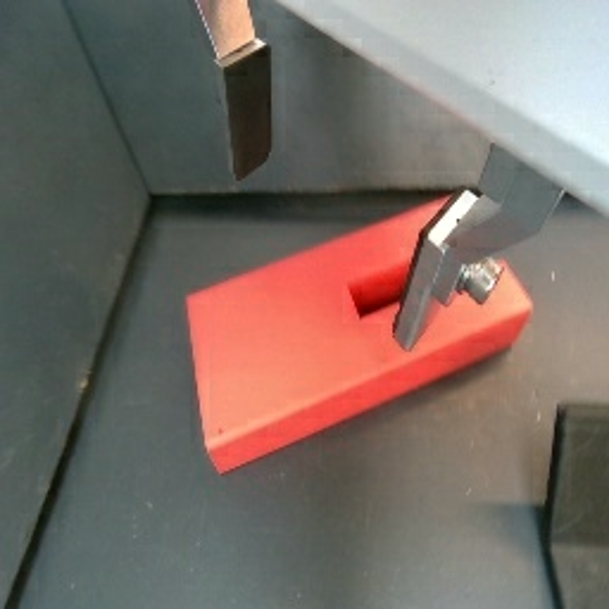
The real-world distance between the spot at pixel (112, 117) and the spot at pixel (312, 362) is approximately 0.183 m.
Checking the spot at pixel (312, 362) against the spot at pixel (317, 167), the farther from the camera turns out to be the spot at pixel (317, 167).
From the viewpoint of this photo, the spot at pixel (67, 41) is 0.227 m away.
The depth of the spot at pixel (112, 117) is 0.237 m.
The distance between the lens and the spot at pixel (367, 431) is 0.170 m.
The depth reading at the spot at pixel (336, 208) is 0.240 m.
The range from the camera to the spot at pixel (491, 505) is 0.152 m.
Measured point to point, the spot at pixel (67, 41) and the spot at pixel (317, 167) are 0.164 m apart.
